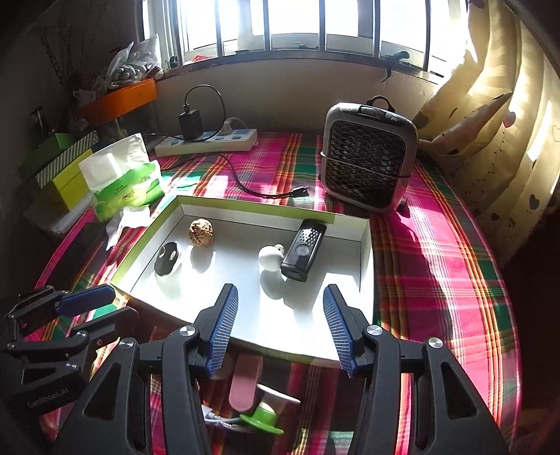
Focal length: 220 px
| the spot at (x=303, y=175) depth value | 34.3 cm |
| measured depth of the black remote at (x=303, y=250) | 20.4 cm |
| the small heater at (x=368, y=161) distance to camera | 22.5 cm |
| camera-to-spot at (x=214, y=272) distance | 21.5 cm |
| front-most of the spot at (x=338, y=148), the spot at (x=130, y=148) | The spot at (x=338, y=148) |
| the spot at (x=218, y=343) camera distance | 7.9 cm |
